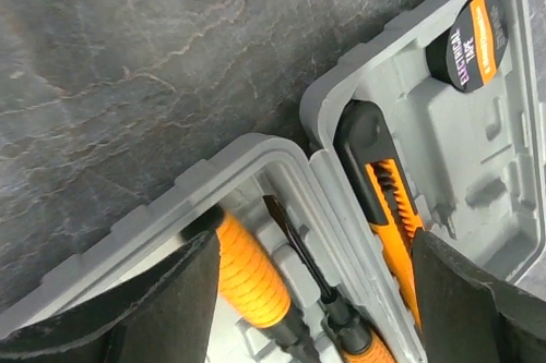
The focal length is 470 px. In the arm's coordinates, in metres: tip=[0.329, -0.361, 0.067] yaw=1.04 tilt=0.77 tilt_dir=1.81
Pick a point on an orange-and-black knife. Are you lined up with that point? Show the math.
Orange-and-black knife: at (364, 142)
Spot straight below the gripper: (256, 202)
Gap right in the picture ~ 0.042 m
Gap up in the picture ~ 0.019 m
Picture right, in the arm's axes = (cos(yaw), sin(yaw)) = (cos(1.04), sin(1.04)) = (0.506, 0.862)
Picture up, in the arm's axes = (-sin(yaw), cos(yaw)) = (-0.862, 0.506)
Move = gap right * picture right + gap up * picture up = 0.042 * (0.506, 0.862) + 0.019 * (-0.862, 0.506) = (0.005, 0.046) m
New position = tip + move = (0.329, -0.361) + (0.005, 0.046) = (0.334, -0.315) m
Distance to move = sqrt(0.005**2 + 0.046**2) = 0.046 m
Lined up (within 0.02 m)? 0.046 >= 0.02, so no
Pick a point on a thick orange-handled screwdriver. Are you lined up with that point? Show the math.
Thick orange-handled screwdriver: at (251, 287)
Spot straight below the gripper: (256, 202)
Gap right in the picture ~ -0.011 m
Gap up in the picture ~ -0.027 m
Picture right, in the arm's axes = (cos(yaw), sin(yaw)) = (cos(1.04), sin(1.04)) = (0.506, 0.862)
Picture up, in the arm's axes = (-sin(yaw), cos(yaw)) = (-0.862, 0.506)
Move = gap right * picture right + gap up * picture up = -0.011 * (0.506, 0.862) + (-0.027) * (-0.862, 0.506) = (0.018, -0.023) m
New position = tip + move = (0.329, -0.361) + (0.018, -0.023) = (0.347, -0.384) m
Distance to move = sqrt(0.018**2 + (-0.023)**2) = 0.029 m
Lined up (within 0.02 m)? 0.029 >= 0.02, so no
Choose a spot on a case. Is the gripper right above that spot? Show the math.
Case: at (479, 138)
Spot straight below the gripper: (256, 202)
Gap right in the picture ~ 0.134 m
Gap up in the picture ~ 0.002 m
Picture right, in the arm's axes = (cos(yaw), sin(yaw)) = (cos(1.04), sin(1.04)) = (0.506, 0.862)
Picture up, in the arm's axes = (-sin(yaw), cos(yaw)) = (-0.862, 0.506)
Move = gap right * picture right + gap up * picture up = 0.134 * (0.506, 0.862) + 0.002 * (-0.862, 0.506) = (0.066, 0.117) m
New position = tip + move = (0.329, -0.361) + (0.066, 0.117) = (0.395, -0.244) m
Distance to move = sqrt(0.066**2 + 0.117**2) = 0.134 m
Lined up (within 0.02 m)? 0.134 >= 0.02, so no
